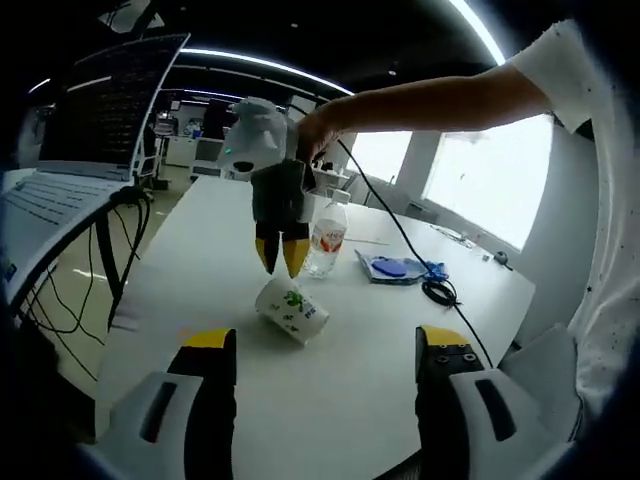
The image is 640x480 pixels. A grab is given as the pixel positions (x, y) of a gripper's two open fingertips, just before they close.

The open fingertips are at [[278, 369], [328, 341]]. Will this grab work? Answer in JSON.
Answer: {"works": false, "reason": "misses"}

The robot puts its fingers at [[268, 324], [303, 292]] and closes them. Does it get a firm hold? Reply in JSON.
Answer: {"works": true}

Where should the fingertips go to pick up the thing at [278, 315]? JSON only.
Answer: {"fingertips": [[282, 337], [330, 319]]}

